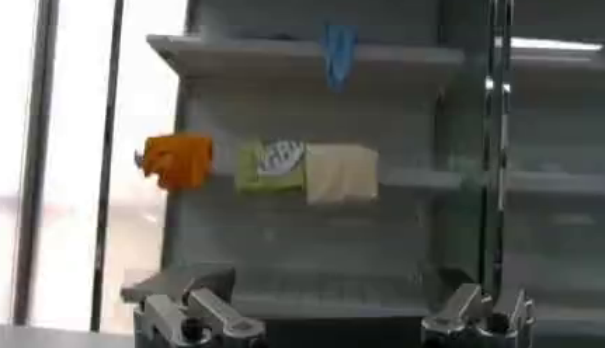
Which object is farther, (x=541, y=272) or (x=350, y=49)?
(x=541, y=272)

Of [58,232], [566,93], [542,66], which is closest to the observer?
[542,66]

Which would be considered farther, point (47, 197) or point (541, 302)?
point (47, 197)

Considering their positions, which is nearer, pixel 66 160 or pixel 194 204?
pixel 194 204

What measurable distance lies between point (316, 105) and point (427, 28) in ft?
1.57

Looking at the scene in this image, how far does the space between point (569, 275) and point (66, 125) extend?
1985mm

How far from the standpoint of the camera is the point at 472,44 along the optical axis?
48.32 inches

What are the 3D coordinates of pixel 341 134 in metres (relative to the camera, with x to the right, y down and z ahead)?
(0.139, -0.139, 1.630)

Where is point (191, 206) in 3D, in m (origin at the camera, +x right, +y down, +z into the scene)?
(-0.383, 0.115, 1.629)

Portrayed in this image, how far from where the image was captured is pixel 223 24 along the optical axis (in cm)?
170.2

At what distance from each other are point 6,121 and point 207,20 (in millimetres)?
1008

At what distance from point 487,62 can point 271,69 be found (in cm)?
64.2

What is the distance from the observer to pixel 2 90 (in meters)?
2.00

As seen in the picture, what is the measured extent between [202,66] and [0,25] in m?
1.15

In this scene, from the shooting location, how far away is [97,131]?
6.303 ft

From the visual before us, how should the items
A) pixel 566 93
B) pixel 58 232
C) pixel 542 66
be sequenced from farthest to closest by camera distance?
pixel 58 232 → pixel 566 93 → pixel 542 66

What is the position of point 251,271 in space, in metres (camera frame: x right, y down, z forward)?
(-0.165, 0.320, 1.534)

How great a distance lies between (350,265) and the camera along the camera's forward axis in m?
1.57

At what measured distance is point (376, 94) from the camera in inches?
63.77

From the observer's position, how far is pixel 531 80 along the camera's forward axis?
134.2 cm

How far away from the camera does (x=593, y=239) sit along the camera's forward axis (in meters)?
1.52

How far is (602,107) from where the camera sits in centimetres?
153.4

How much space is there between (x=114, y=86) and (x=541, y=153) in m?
1.34
